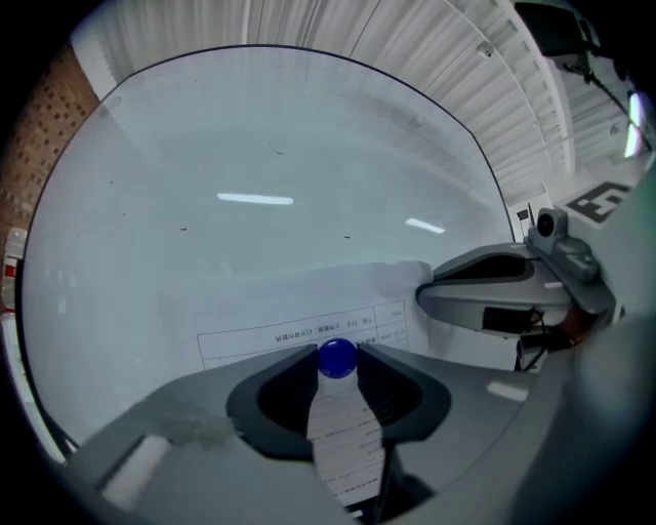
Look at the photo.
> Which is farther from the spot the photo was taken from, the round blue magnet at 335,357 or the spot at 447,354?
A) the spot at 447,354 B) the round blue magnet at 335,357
A)
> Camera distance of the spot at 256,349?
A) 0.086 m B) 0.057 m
A)
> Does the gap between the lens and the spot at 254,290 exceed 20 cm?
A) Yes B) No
B)
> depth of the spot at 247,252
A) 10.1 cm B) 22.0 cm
A)
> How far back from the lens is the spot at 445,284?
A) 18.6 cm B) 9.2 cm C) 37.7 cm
B)
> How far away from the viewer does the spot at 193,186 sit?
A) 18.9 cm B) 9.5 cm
B)
